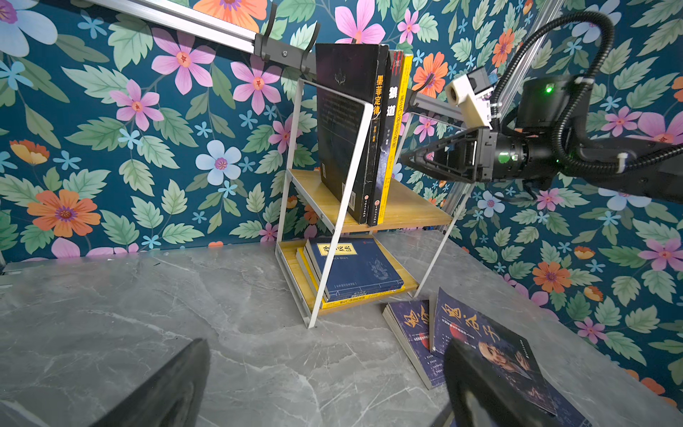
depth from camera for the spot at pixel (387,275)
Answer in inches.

approximately 20.1 inches

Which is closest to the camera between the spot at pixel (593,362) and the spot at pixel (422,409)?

the spot at pixel (422,409)

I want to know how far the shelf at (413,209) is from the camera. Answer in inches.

approximately 18.5 inches

